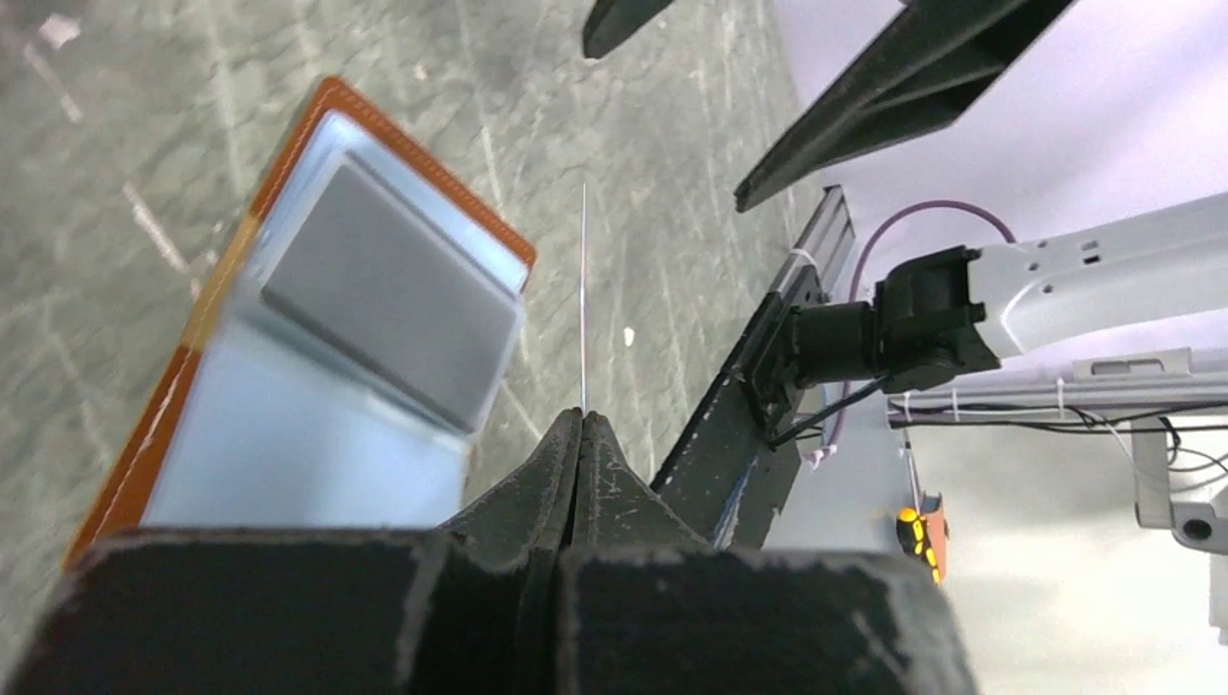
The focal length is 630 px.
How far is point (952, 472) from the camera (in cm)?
101.2
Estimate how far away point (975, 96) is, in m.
0.18
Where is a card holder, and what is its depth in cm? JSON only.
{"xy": [317, 411], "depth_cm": 18.0}
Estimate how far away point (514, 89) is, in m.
0.28
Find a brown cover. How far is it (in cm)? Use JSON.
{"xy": [116, 510], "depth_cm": 14.5}
